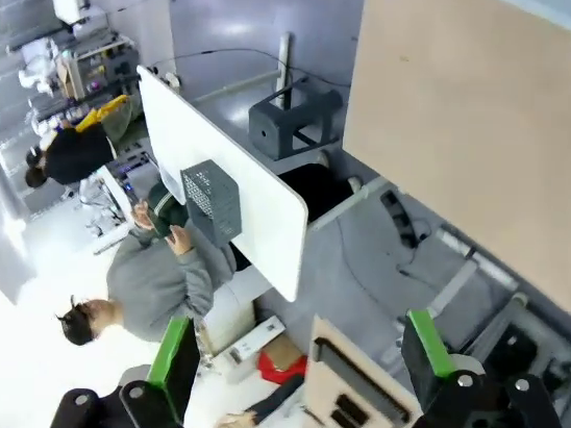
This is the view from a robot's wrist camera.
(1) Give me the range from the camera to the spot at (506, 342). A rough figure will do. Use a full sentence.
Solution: The camera sees the spot at (506, 342) at a depth of 151 centimetres.
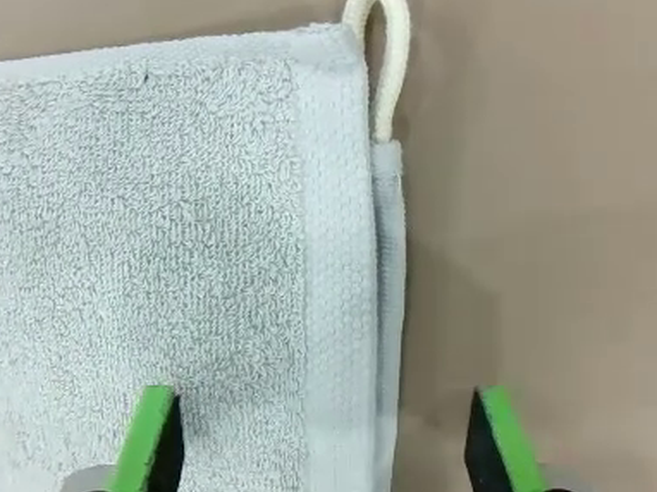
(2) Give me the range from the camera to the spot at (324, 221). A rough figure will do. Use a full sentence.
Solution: The camera sees the spot at (324, 221) at a depth of 14 centimetres.
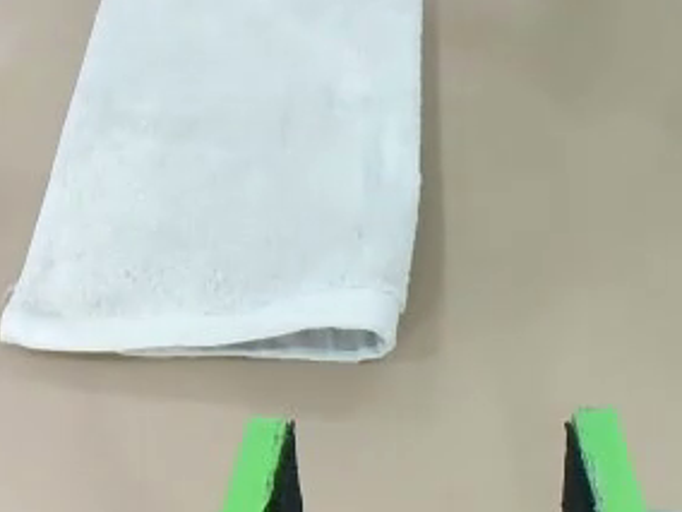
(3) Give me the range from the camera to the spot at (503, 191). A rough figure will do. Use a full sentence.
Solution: The camera sees the spot at (503, 191) at a depth of 41 centimetres.
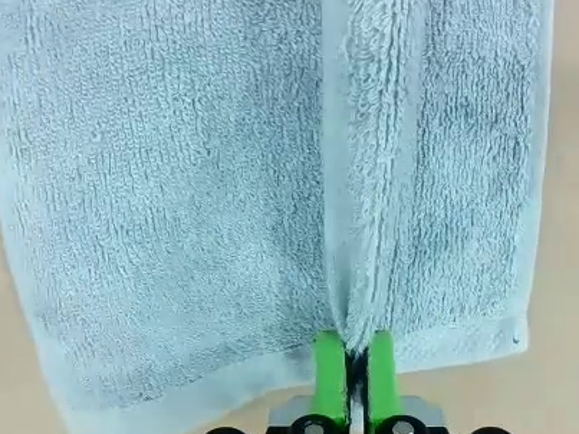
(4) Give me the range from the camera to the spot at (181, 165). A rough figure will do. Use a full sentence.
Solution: The camera sees the spot at (181, 165) at a depth of 15 centimetres.
